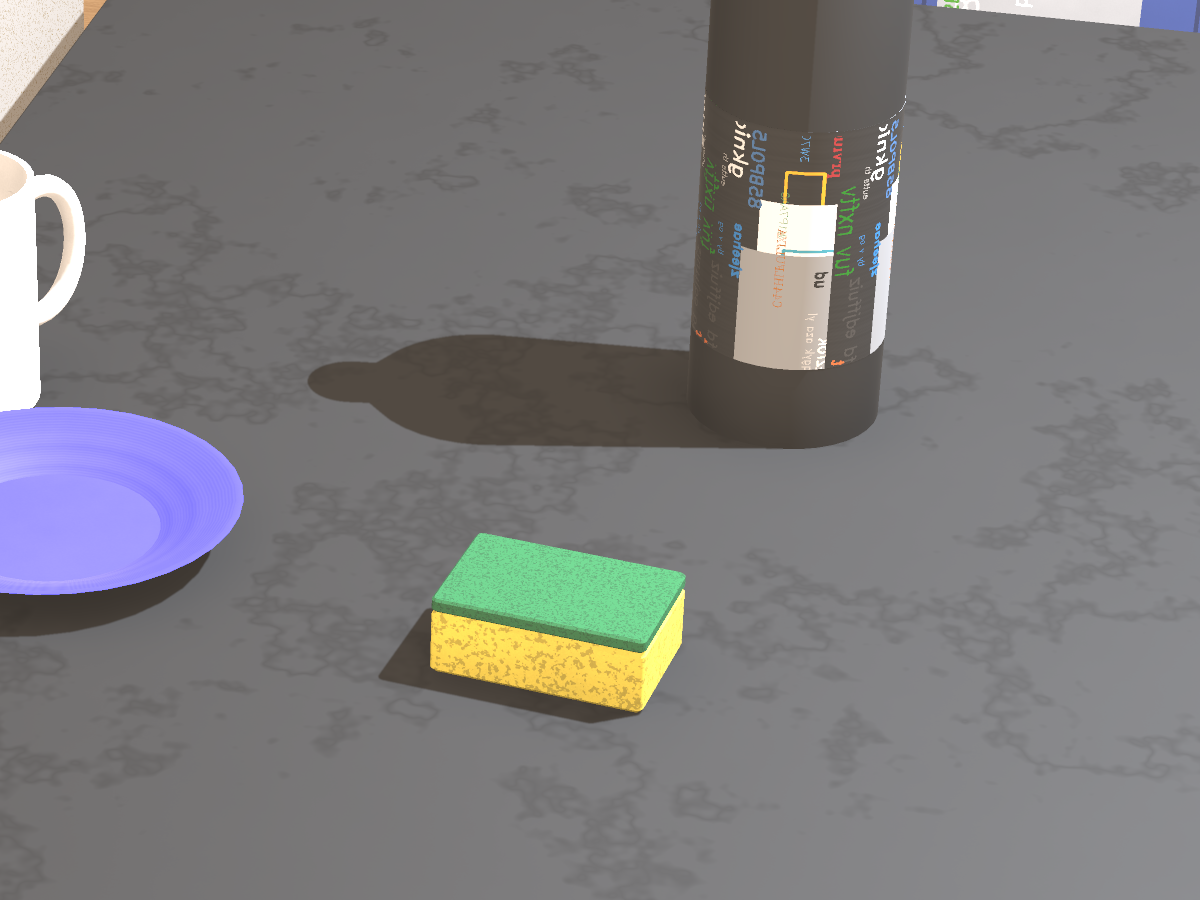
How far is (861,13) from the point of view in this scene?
64.29 inches

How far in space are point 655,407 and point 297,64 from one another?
0.423m

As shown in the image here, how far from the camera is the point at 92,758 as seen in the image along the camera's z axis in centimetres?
148.6

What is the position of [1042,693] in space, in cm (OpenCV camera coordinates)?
(17.9, 9.8, 155.8)

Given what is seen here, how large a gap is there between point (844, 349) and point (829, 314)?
0.021 metres

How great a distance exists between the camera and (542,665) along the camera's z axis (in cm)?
153.3

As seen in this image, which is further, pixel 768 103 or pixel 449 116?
pixel 449 116

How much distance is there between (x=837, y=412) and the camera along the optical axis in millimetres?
1727

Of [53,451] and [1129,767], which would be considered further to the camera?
[53,451]

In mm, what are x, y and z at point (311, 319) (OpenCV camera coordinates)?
(-136, -62, 1821)

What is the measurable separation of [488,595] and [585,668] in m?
0.050

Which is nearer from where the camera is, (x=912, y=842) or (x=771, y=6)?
(x=912, y=842)

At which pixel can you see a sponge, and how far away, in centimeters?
[557,622], 152.3 centimeters

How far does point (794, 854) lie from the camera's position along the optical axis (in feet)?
4.757

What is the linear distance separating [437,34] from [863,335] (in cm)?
49.7

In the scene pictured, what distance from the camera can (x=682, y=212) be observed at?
1.943m

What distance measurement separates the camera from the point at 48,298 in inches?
69.25

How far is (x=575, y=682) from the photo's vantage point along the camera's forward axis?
153.2 centimetres
